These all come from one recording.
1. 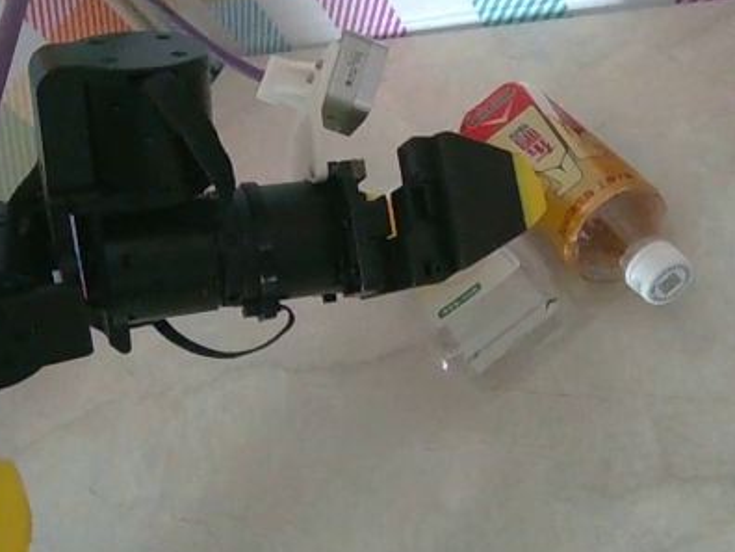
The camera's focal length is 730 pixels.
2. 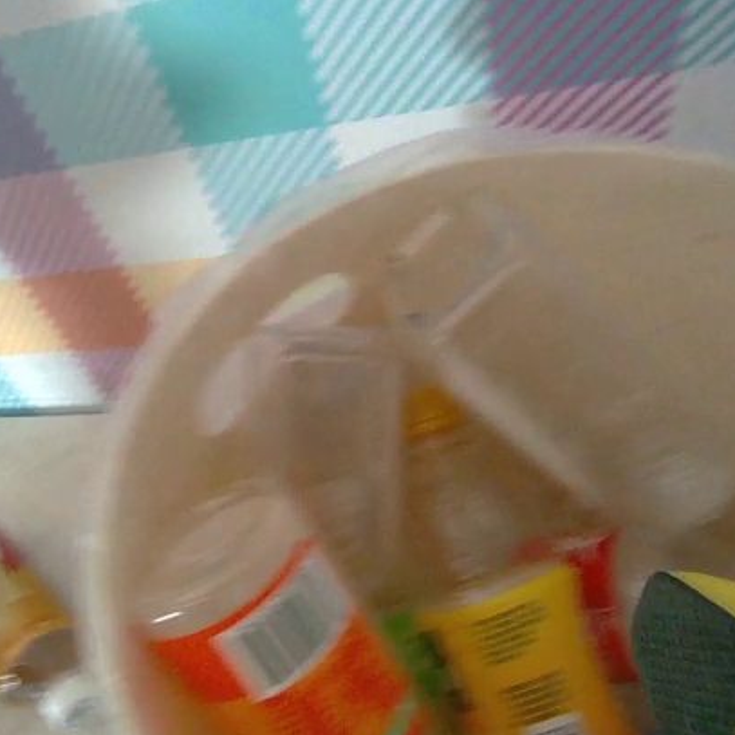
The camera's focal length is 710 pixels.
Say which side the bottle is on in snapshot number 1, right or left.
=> right
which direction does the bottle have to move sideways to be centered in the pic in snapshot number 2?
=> right
